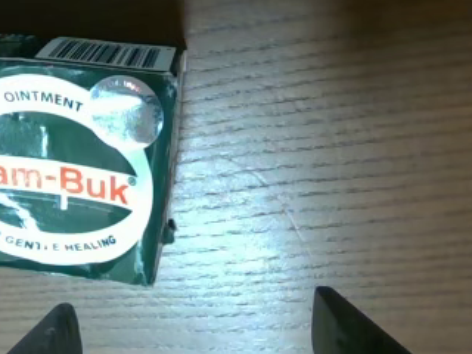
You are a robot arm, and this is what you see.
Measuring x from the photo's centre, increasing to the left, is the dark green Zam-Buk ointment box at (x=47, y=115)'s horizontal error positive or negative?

positive

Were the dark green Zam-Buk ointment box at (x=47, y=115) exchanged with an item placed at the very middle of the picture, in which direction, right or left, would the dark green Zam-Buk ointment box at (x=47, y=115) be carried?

right

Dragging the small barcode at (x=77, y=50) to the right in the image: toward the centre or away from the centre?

toward the centre

